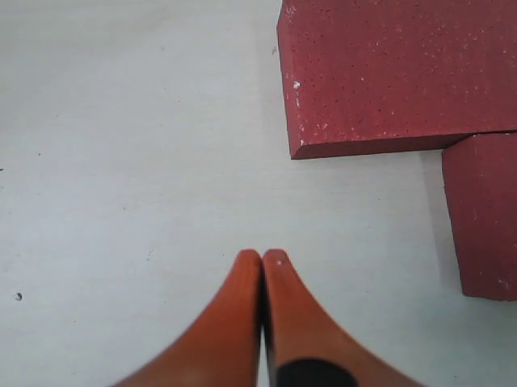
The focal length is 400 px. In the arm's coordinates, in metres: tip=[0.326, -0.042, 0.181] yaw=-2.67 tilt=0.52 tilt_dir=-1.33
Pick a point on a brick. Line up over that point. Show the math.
Brick: pixel (480, 171)
Where the gripper would land: (226, 252)
Offset right in the image: about 0.178 m
Offset up in the image: about 0.060 m
Image right, in the arm's axes = (cos(yaw), sin(yaw)) = (cos(-2.67), sin(-2.67)) = (-0.891, -0.454)
Image up, in the arm's axes = (-sin(yaw), cos(yaw)) = (0.454, -0.891)
Move = offset right * image right + offset up * image up = 0.178 * (-0.891, -0.454) + 0.060 * (0.454, -0.891) = (-0.131, -0.134) m
Goal = tip + move = (0.326, -0.042) + (-0.131, -0.134) = (0.195, -0.176) m
Distance to move = sqrt((-0.131)^2 + (-0.134)^2) = 0.187 m
Lined up already (within 0.02 m)? 0.187 >= 0.02, so no
